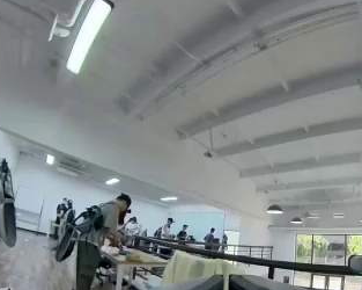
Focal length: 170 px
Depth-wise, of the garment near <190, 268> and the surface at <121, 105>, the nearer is the garment near <190, 268>.
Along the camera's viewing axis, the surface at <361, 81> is 6 feet out.
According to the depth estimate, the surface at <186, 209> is 20 feet from the camera.
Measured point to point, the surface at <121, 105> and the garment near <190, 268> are 13 feet apart.
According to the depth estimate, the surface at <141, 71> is 10 feet from the camera.
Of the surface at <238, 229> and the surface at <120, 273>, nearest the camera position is the surface at <120, 273>.
